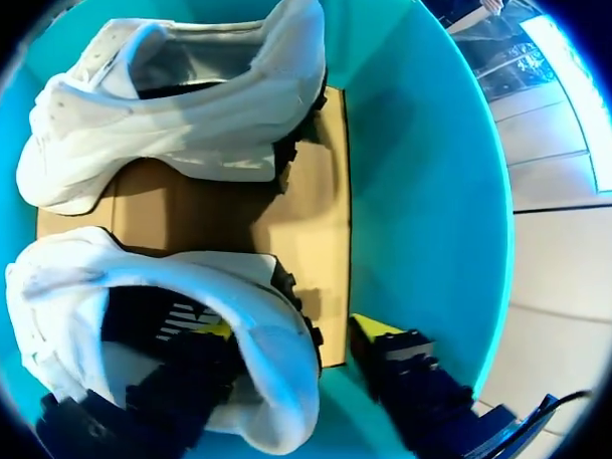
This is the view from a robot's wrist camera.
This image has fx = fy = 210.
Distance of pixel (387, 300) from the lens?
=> Around 13.0 cm
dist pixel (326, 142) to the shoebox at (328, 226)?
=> Around 7.7 cm
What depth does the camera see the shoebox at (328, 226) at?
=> Around 17.8 cm
